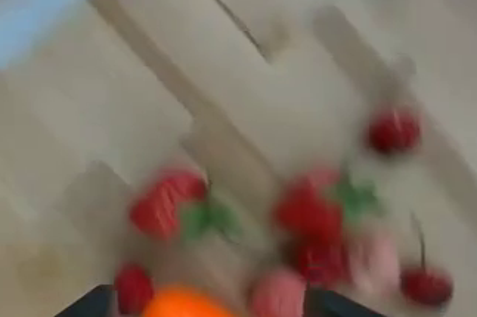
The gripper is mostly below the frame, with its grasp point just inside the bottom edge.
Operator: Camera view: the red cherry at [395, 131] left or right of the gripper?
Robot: Right, no doubt.
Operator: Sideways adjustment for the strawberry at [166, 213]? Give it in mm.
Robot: 15 mm to the left, more or less.
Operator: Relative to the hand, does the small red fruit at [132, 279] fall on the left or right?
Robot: It's left for the small red fruit at [132, 279].
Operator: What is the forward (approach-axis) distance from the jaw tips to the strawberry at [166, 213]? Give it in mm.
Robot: Roughly 84 mm.
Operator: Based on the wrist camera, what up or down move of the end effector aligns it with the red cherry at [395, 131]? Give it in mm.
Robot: Moving 21 mm up aligns it.
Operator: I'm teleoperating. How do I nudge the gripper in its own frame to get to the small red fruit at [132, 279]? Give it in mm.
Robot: You'd move 30 mm to the left, 36 mm down and 85 mm forward.
